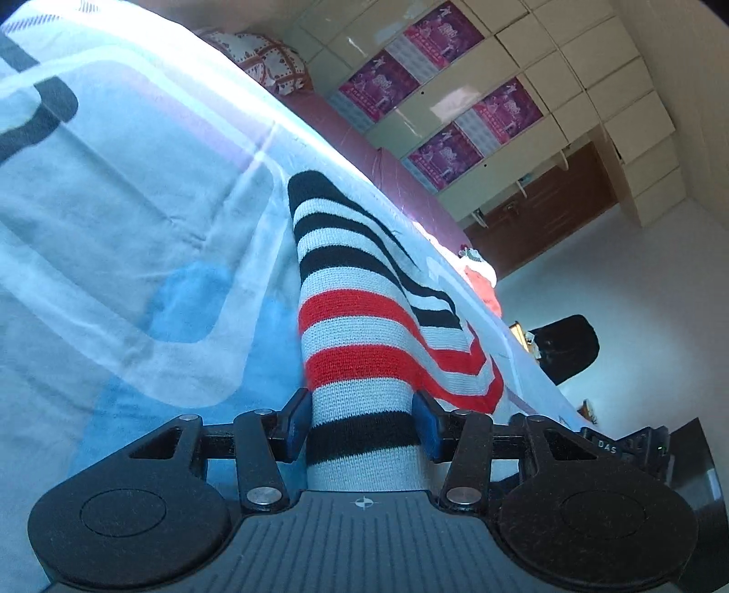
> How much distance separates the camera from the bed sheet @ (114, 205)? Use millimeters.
142 mm.
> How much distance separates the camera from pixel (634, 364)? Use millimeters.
2169 mm.
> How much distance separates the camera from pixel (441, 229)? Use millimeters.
1749 mm.
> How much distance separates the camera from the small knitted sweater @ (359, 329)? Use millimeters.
172 mm.
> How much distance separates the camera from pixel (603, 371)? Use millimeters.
2394 mm.
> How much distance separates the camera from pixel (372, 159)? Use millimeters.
1659 mm.
